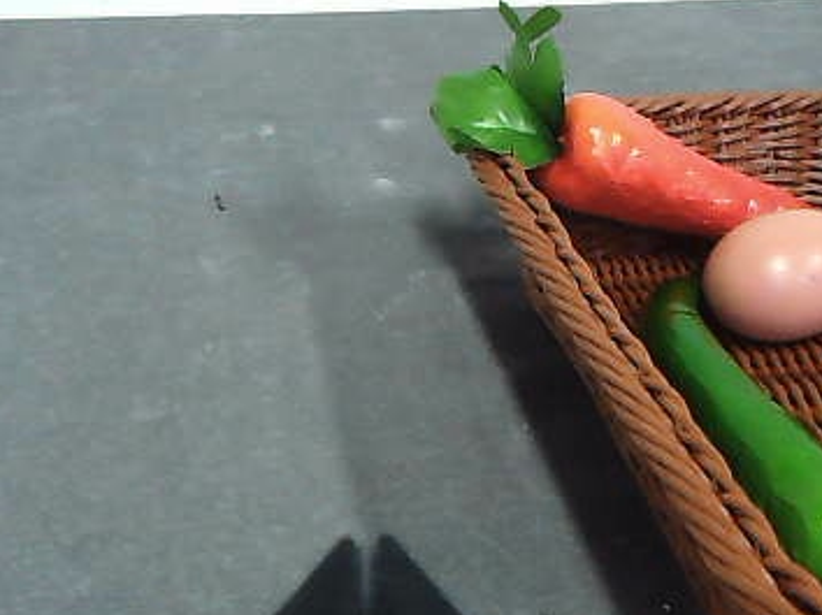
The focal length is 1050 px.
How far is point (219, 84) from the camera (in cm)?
60.6
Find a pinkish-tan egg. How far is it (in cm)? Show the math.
Position in the image: (786, 275)
Edge pixels: (772, 214), (803, 337)
Apparent span = sqrt((803 - 772)**2 + (337 - 214)**2) = 127 px
True span ~ 4.3 cm
Distance from the camera = focal length * true span / apparent span = 1050 * 4.3 / 127 = 35.6 cm
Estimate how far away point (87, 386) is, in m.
0.359
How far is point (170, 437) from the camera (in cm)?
33.7
